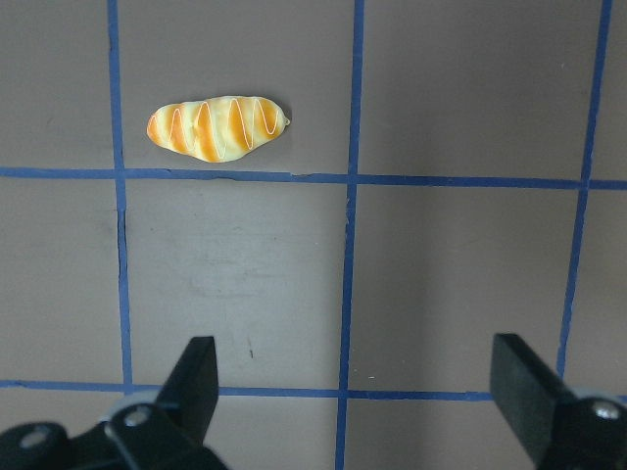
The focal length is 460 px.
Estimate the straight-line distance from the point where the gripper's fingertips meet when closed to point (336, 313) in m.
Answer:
0.34

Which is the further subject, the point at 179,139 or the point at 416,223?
the point at 416,223

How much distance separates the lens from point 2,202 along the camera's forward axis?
47.1 cm

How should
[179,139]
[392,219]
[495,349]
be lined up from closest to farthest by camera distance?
[495,349], [179,139], [392,219]

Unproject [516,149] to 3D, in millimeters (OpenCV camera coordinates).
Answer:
(196, -85, 461)

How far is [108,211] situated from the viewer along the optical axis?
1.551 feet

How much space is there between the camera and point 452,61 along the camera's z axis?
0.45 meters

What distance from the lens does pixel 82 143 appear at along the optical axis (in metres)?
0.46

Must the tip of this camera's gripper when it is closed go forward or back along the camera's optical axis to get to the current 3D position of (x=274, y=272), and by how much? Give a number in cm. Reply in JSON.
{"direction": "forward", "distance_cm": 32.4}

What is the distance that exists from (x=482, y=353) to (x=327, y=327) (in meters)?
0.17

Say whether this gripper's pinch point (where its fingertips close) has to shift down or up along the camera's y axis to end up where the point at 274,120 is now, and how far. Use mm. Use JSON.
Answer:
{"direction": "up", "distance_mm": 145}

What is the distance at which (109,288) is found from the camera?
0.49 meters

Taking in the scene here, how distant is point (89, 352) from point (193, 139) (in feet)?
0.86

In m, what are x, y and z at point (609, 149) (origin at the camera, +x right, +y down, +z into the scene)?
(0.291, -0.085, 0.461)

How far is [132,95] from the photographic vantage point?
45.3 centimetres

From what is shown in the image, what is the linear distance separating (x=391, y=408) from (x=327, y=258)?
0.608 ft

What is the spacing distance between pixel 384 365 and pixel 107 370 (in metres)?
0.30

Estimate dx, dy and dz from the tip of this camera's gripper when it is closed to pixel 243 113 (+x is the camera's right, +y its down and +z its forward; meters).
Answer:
(-0.084, -0.151, 0.267)

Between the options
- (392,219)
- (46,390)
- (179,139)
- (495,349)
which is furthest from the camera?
(46,390)

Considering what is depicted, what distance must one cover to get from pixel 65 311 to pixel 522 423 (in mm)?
496

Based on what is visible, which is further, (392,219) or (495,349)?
(392,219)

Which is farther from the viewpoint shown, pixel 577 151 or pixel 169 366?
pixel 169 366

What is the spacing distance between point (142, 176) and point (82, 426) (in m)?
0.29

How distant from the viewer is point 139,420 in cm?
9.6

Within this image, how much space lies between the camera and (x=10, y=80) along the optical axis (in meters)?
0.45

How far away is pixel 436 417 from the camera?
20.13 inches

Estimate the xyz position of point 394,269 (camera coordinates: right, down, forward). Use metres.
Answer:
(0.077, 0.038, 0.482)
